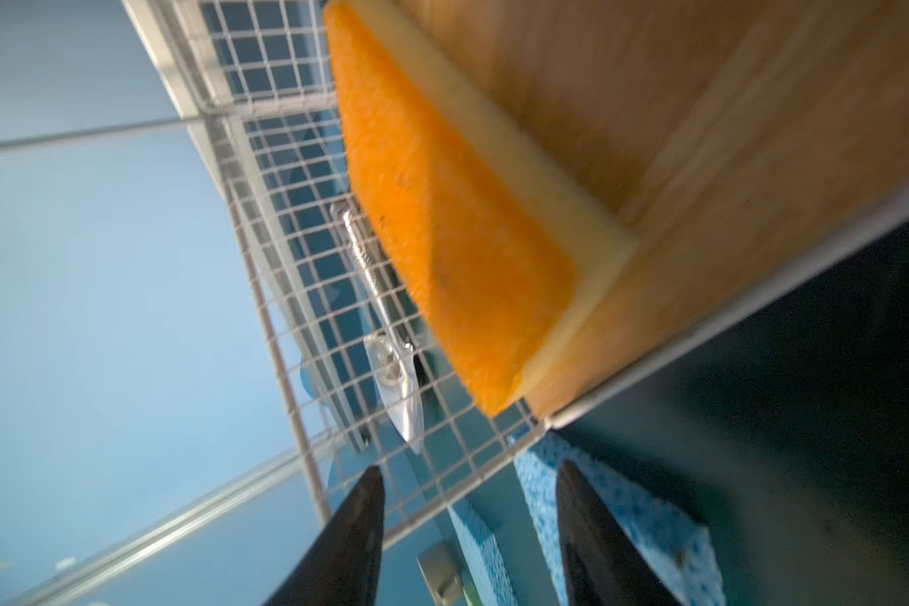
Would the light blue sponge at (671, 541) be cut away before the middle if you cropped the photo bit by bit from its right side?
yes
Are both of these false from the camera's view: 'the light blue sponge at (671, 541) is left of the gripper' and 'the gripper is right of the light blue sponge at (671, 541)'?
yes
